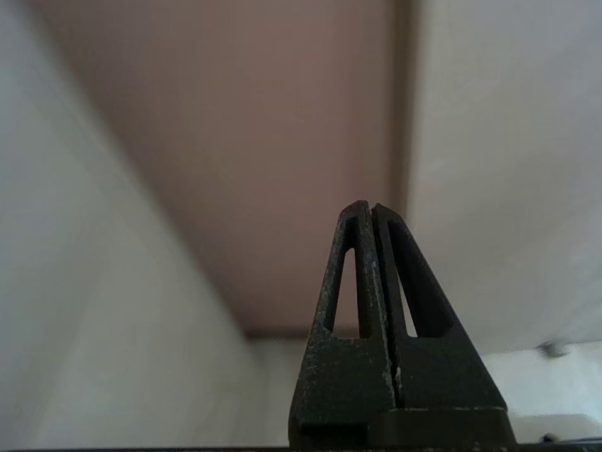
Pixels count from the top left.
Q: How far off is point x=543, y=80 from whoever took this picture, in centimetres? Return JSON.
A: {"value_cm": 31.4}
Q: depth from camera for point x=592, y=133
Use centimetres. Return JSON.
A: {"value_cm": 34.8}
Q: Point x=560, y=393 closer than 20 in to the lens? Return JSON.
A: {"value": false}
